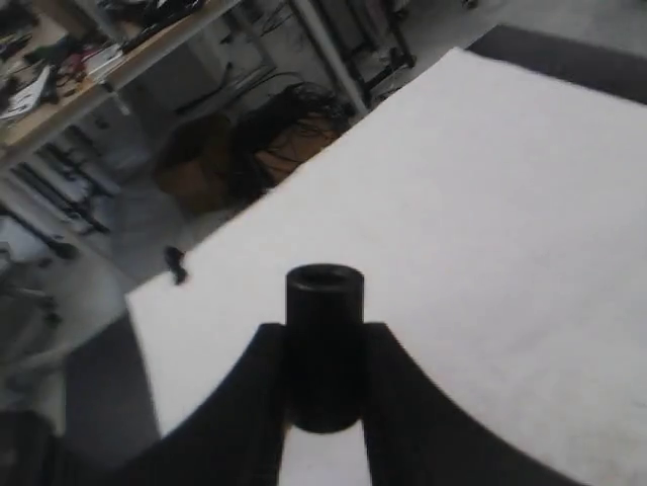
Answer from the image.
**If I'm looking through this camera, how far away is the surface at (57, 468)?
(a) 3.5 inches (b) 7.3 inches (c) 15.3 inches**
(c)

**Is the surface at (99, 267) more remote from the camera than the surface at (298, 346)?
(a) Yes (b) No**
(a)

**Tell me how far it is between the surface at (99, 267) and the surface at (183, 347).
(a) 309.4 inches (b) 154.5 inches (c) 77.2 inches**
(c)

